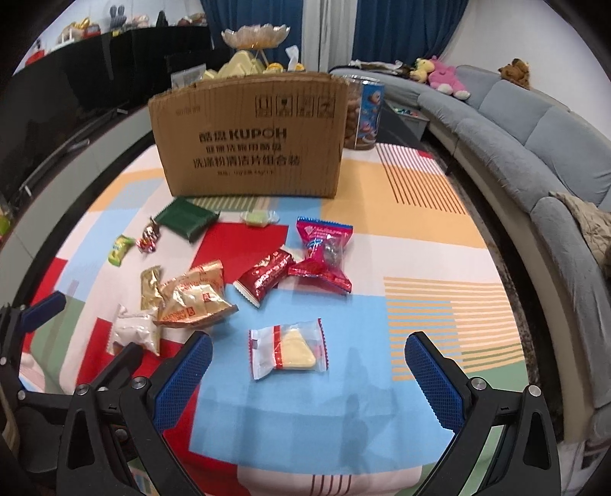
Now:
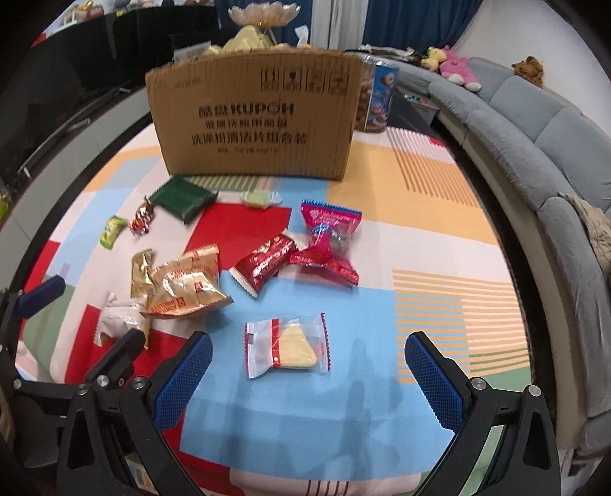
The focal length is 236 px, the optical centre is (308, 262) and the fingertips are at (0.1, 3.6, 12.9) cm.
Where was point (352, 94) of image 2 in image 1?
[339, 117]
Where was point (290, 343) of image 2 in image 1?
[290, 346]
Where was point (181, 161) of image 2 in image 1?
[184, 184]
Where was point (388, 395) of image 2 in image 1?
[384, 393]
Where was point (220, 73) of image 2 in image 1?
[218, 101]
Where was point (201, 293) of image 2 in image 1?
[209, 303]
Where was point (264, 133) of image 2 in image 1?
[260, 156]
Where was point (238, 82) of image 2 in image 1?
[235, 110]
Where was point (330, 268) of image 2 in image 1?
[325, 278]
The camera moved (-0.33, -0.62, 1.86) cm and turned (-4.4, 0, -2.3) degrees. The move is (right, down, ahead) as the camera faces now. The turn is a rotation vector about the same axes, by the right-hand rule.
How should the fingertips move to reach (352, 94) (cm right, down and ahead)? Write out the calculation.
Match in image 1: (339, 117)
Lens distortion: too large to triangulate
Depth by eye ≈ 17.8 cm
Right of the camera ≈ 4.1 cm
Down from the camera ≈ -15.8 cm
From the fingertips = (right, down, depth) - fingertips = (4.1, -15.8, 17.8) - (0.1, 3.6, 12.9) = (4.0, -19.4, 4.9) cm
Between the fingers? no
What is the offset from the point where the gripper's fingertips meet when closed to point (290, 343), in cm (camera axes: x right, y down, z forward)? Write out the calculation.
Match in image 1: (290, 346)
Lens distortion: small
With the camera's turn undone = (290, 346) rotated by (4.4, 0, 2.3) degrees = (288, 325)
Parallax in y = 325 - 343 = -18 px
Pixels from centre = 325 - 262 = 63 px
Depth = (focal length * move down - pixels from centre * move ahead) / parallax = (236 * (-0.62) - 63 * 1.86) / (-18) = (-146.32 - 117.18) / (-18) = -263.5 / (-18) = 14.6 cm
Right of the camera ≈ -1.2 cm
Down from the camera ≈ 5.3 cm
From the fingertips = (right, down, depth) - fingertips = (-1.2, 5.3, 14.6) - (0.1, 3.6, 12.9) = (-1.3, 1.7, 1.7) cm
Between the fingers? no
